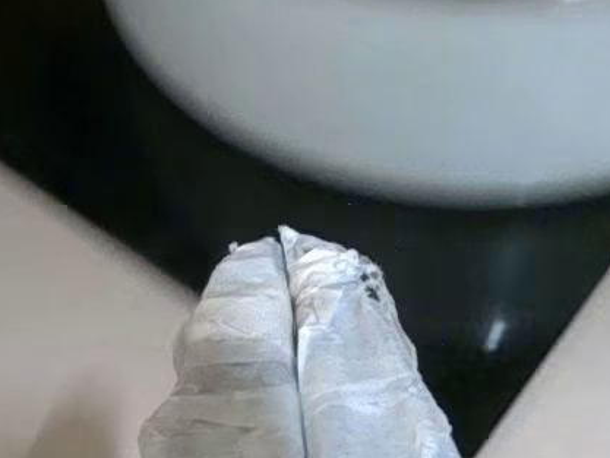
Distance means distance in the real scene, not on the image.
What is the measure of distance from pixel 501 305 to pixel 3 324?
0.576ft

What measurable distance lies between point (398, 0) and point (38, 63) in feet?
0.637

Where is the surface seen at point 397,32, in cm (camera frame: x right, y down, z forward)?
(2.6, -5.6, 28.4)

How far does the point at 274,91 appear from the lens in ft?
1.052

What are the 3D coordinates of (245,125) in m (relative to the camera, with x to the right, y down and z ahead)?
(-0.023, -0.037, 0.346)

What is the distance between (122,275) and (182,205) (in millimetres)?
38

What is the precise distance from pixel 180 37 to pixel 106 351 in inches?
4.42

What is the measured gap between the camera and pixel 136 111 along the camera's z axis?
0.388m

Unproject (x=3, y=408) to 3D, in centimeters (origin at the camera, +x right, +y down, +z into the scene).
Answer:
(-10.3, 6.1, 30.5)

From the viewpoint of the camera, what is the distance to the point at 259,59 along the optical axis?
1.020 ft

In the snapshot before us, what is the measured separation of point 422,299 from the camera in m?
0.334

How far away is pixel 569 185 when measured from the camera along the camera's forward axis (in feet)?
1.125

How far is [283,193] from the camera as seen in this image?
363mm

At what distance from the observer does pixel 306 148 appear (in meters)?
0.338

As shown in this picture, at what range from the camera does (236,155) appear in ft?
1.227

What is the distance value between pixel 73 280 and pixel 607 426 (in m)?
0.188

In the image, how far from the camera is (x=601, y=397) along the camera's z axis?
1.013 ft
